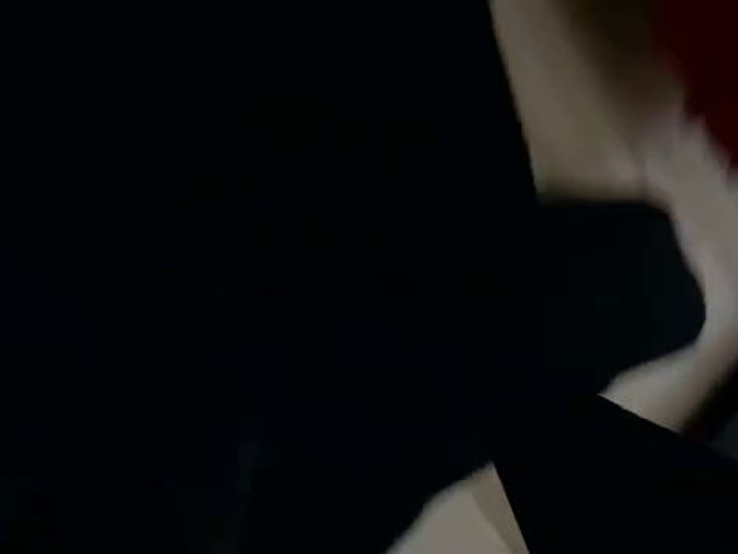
- Not the pixel distance, the real one: how far is the point at <726, 193> from the point at <681, 351>?
- 3.5 inches
- Which is closest to the camera between the point at <480, 497> and the point at <657, 328>?
- The point at <480, 497>
- What distance is the point at <683, 433> from the camera at?
- 11.1 inches
- In terms of distance to the camera, which is greater: the point at <566, 193> or the point at <698, 257>?
- The point at <698, 257>
- What is the true 3D distance from the point at <683, 433> to the point at <698, 257>?
- 3.7 inches
- distance from camera to the point at <726, 193>?
- 11.2 inches
